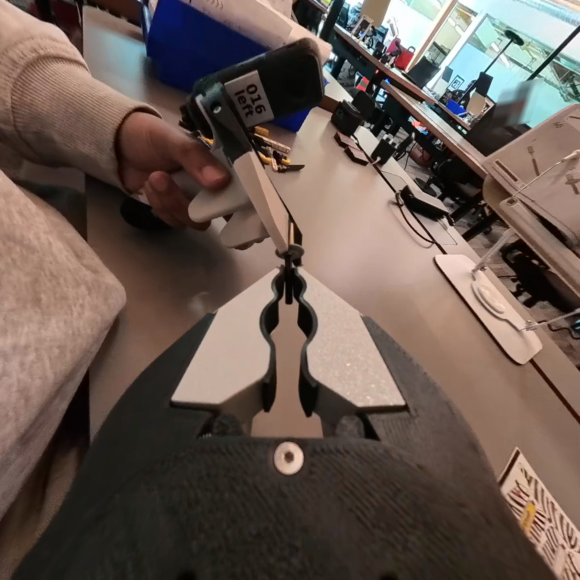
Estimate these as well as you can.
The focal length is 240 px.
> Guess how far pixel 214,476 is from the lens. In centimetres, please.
4.7 cm, roughly.
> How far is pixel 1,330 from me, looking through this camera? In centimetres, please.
Maybe 11.2 cm.
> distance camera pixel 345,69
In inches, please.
Maybe 114.6 in.
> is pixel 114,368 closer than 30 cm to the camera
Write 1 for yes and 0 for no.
1
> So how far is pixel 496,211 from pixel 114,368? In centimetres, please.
Roughly 52.7 cm.
